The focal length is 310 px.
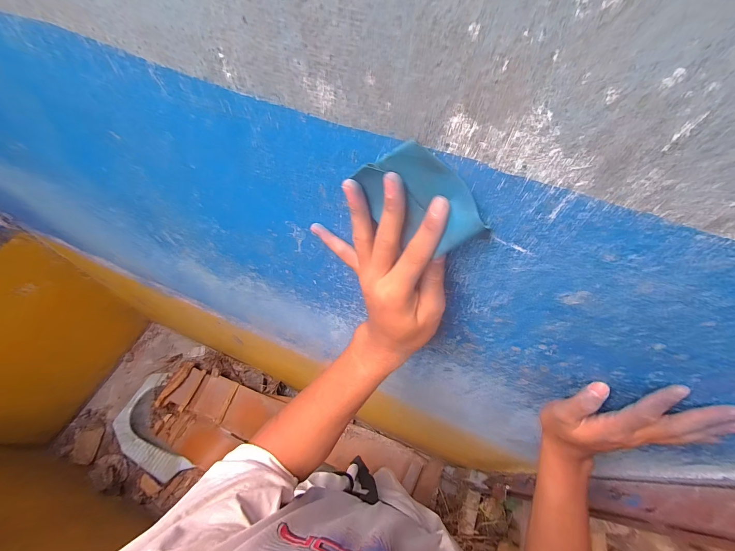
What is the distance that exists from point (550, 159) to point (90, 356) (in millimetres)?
1668

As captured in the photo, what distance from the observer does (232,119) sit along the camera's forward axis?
231 mm

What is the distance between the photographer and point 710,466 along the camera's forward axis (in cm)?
36.3

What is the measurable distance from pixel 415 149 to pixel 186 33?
0.156 metres

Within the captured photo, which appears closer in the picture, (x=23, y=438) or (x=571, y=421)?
(x=571, y=421)

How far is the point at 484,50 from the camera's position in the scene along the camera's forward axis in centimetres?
13.6

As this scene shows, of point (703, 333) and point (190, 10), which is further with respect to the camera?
point (703, 333)

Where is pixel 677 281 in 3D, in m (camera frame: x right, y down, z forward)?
(0.188, 0.004, 0.188)

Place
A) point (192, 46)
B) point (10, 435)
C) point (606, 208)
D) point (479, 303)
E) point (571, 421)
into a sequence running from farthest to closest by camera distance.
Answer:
point (10, 435) → point (571, 421) → point (479, 303) → point (192, 46) → point (606, 208)

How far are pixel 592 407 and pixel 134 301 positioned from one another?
1.600 meters

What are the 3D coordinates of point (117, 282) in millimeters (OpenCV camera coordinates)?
(-1022, 29, 1271)

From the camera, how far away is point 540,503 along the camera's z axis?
370 mm

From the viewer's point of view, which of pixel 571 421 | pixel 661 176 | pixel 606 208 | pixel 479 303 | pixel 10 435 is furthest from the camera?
pixel 10 435

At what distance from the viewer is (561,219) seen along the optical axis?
0.187m

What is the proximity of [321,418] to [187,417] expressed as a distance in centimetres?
125.3

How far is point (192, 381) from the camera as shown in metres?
1.321

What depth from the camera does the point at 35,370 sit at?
1078 millimetres

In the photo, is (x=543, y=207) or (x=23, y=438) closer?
(x=543, y=207)

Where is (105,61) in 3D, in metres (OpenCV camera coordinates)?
(-0.199, -0.163, 0.236)

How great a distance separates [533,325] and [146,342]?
5.492ft

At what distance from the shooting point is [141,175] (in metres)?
0.360

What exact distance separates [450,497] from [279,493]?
123.5 centimetres

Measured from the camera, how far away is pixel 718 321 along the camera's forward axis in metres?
0.198
